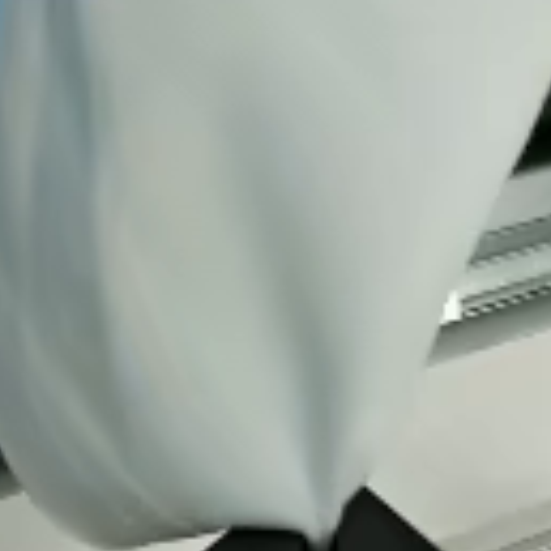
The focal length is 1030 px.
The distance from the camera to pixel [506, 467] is 29.2 centimeters.
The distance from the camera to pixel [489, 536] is 29.9 centimeters.
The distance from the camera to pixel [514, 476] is 29.4 centimeters.
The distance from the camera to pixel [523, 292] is 27.7 centimeters.
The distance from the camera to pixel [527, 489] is 29.8 centimeters.
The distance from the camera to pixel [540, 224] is 27.3 centimeters.
